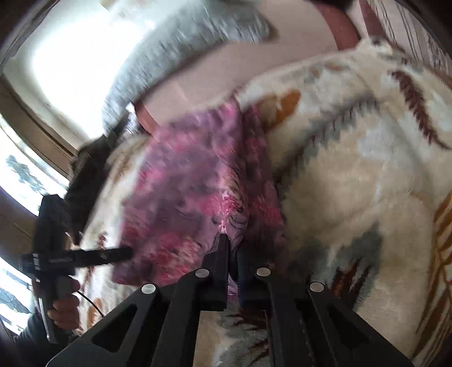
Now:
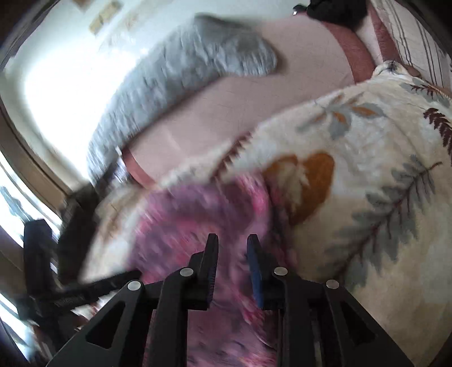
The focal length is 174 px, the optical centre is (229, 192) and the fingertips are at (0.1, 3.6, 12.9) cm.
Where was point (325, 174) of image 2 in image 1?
[294, 101]
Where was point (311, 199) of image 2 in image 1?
[281, 115]
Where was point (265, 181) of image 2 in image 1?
[251, 112]
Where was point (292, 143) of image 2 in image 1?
[274, 88]
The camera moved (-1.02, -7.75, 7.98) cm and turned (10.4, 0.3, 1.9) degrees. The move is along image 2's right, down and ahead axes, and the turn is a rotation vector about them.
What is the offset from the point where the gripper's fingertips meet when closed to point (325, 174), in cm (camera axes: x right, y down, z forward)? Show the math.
In image 1: (294, 101)
Lens distortion: large, but it mostly cancels out here
Without the rotation = (294, 101) rotated by (-10.4, -0.3, -1.9) degrees = (286, 136)
Parallax in x = 286 - 325 = -39 px
Pixels from centre = 286 - 229 = 57 px
Depth = (focal length * move right - pixels from centre * move ahead) / parallax = (174 * (-1.02) - 57 * 7.98) / (-39) = (-177.48 - 454.86) / (-39) = -632.34 / (-39) = 16.2 cm
Right of the camera ≈ 10.2 cm
Down from the camera ≈ -1.9 cm
From the fingertips = (right, down, depth) - fingertips = (10.2, -1.9, 16.2) - (0.1, 3.6, 12.9) = (10.1, -5.5, 3.3) cm
If I closed now, would that point be between the fingertips? no
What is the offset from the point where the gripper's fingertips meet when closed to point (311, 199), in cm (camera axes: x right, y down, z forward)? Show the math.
In image 1: (281, 115)
Lens distortion: too large to triangulate
Depth ≈ 16.1 cm
Right of the camera ≈ 8.3 cm
Down from the camera ≈ 0.7 cm
From the fingertips = (right, down, depth) - fingertips = (8.3, 0.7, 16.1) - (0.1, 3.6, 12.9) = (8.2, -2.9, 3.2) cm
If I closed now, would that point be between the fingertips? no
